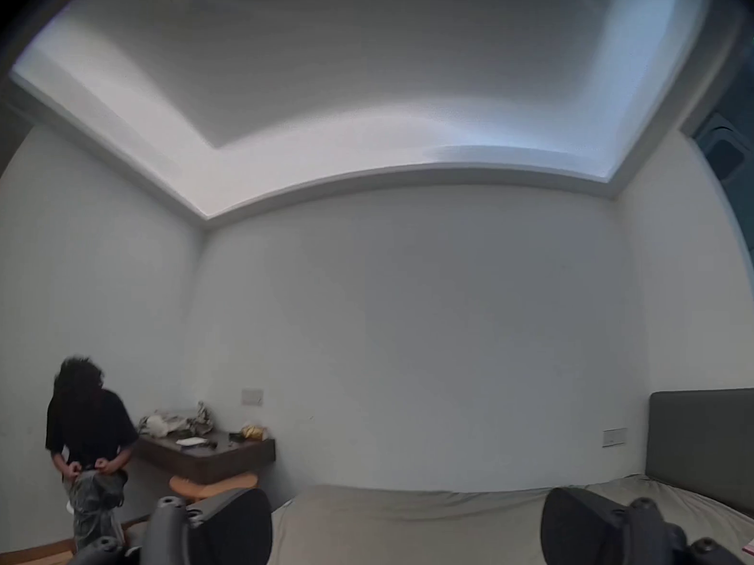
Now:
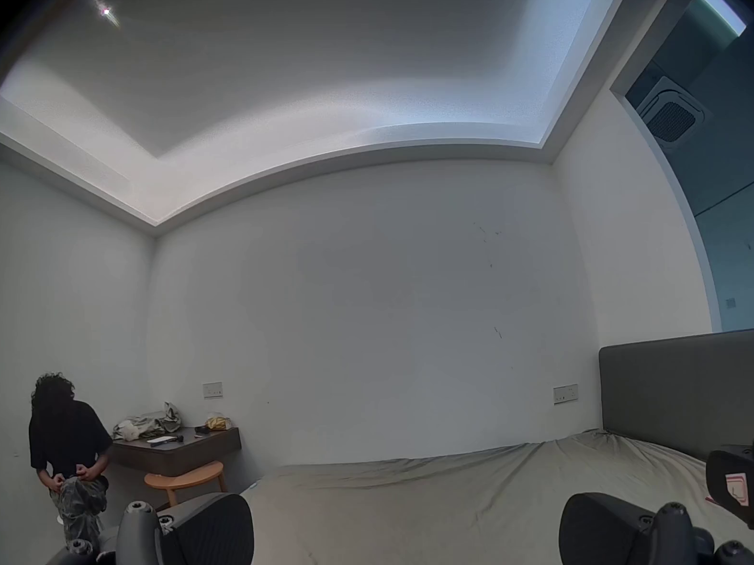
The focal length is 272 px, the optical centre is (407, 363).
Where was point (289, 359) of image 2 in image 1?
[339, 375]
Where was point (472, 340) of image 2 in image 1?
[531, 376]
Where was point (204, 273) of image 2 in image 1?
[255, 274]
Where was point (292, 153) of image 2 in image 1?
[356, 162]
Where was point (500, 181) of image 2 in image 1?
[565, 213]
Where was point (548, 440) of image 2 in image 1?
[592, 483]
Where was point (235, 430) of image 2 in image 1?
[271, 442]
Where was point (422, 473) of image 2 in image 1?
[469, 509]
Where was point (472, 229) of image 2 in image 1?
[538, 261]
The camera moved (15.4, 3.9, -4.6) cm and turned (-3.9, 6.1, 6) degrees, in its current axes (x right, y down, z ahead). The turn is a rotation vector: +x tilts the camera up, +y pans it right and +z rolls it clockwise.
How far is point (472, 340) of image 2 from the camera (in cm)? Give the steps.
Same point in image 1: (531, 376)
Lens distortion: too large to triangulate
Estimated depth: about 145.2 cm
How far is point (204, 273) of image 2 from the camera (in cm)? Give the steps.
Same point in image 1: (255, 274)
Lens distortion: too large to triangulate
Estimated depth: about 150.9 cm
